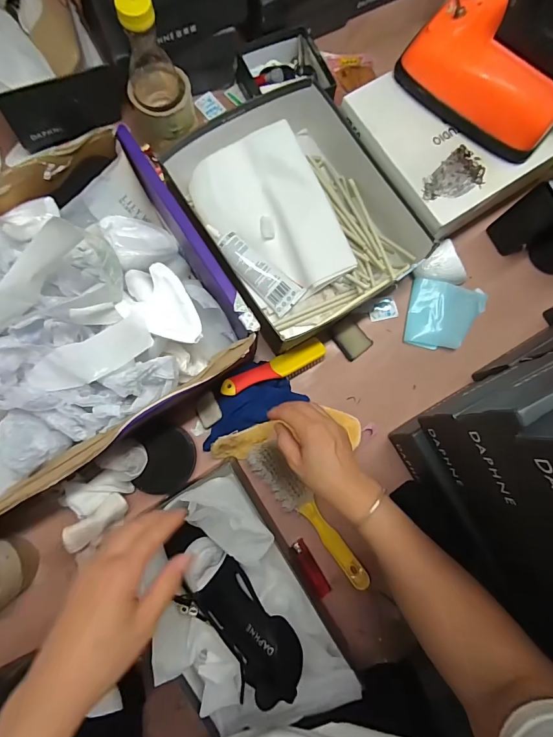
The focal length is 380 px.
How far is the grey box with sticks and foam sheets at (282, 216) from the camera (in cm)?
55.1
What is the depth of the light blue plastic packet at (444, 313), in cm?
58.5
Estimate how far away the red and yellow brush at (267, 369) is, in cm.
52.7
